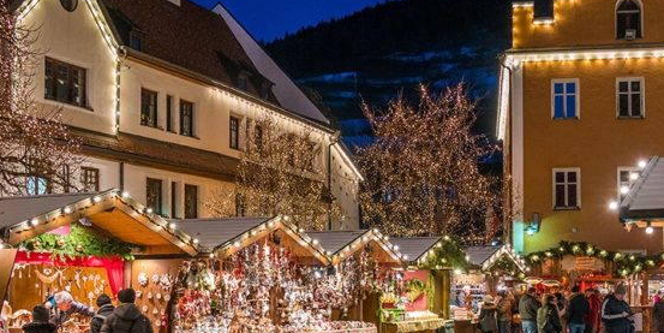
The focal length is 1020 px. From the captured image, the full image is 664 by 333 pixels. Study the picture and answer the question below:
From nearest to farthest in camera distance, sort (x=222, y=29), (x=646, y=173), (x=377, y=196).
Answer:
(x=646, y=173), (x=222, y=29), (x=377, y=196)

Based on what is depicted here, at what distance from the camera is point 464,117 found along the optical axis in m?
42.8

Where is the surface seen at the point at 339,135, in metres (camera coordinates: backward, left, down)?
(-42.65, -0.31, -1.30)

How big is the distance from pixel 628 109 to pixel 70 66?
58.1 feet

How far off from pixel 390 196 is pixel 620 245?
14929 millimetres

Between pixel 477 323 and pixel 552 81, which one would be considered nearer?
pixel 477 323

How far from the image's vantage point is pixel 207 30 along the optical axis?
1498 inches

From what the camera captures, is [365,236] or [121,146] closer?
[365,236]

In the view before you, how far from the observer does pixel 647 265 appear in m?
30.1

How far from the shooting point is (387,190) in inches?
1754

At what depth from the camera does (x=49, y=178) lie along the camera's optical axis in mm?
19084

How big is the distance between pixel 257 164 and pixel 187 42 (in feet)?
16.5

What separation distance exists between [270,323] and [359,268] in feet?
11.9

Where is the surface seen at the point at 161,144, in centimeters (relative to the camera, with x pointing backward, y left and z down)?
(-3043, 501, -63)

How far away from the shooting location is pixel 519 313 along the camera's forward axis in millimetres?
24875

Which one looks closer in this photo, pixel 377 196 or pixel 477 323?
pixel 477 323

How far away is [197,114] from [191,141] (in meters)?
0.98

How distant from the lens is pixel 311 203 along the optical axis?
116 ft

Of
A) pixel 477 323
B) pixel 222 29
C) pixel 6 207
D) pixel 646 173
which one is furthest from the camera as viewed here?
pixel 222 29

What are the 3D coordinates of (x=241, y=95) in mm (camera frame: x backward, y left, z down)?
(-35297, 3071, -2418)

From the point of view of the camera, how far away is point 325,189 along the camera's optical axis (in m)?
40.2

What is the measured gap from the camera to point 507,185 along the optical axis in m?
37.7

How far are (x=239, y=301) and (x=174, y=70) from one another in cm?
1527
